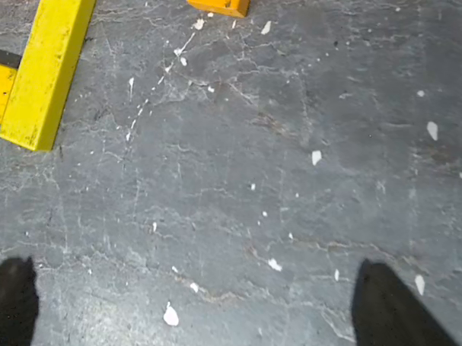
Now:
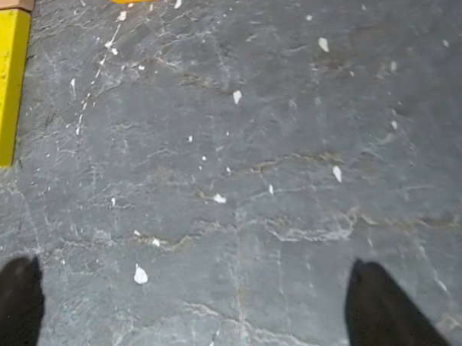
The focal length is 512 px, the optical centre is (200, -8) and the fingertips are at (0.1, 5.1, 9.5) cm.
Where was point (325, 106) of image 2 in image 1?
[420, 203]
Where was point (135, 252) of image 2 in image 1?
[170, 290]
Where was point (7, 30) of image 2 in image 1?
[71, 5]
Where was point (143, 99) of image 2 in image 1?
[207, 126]
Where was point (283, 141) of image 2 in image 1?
[362, 225]
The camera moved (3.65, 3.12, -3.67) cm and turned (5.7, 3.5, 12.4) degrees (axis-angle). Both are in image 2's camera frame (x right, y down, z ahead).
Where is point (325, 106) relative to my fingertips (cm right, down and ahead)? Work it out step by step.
In image 1: (420, 203)
Lens distortion: small
Without the rotation = (420, 203) rotated by (-5.7, -3.5, -12.4) degrees = (438, 207)
Shift in x = 438 - 325 = 113 px
Pixels from centre = 438 - 200 = 238 px
Depth = (focal length × move right - pixels from centre × move ahead) / shift = (512 × 3.65 - 238 × (-3.67)) / 113 = (1868.8 - (-873.46)) / 113 = 2742.26 / 113 = 24.3 cm
Right of the camera ≈ 5.9 cm
Down from the camera ≈ 5.1 cm
Offset = (right, down, depth) - fingertips = (5.9, 5.1, 24.3) - (0.1, 5.1, 9.5) = (5.8, 0.0, 14.8) cm
Between the fingers? no
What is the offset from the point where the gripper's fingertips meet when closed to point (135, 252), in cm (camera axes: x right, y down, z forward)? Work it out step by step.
In image 1: (170, 290)
Lens distortion: small
Without the rotation = (170, 290) rotated by (-5.7, -3.5, -12.4) degrees = (211, 366)
Shift in y = 366 - 252 = 114 px
Pixels from centre = 366 - (-8) = 374 px
Depth = (focal length × move down - pixels from centre × move ahead) / shift = (512 × 3.12 - 374 × (-3.67)) / 114 = (1597.44 - (-1372.58)) / 114 = 2970.02 / 114 = 26.1 cm
Right of the camera ≈ -3.3 cm
Down from the camera ≈ 12.4 cm
Offset = (right, down, depth) - fingertips = (-3.3, 12.4, 26.1) - (0.1, 5.1, 9.5) = (-3.4, 7.3, 16.6) cm
Between the fingers? no
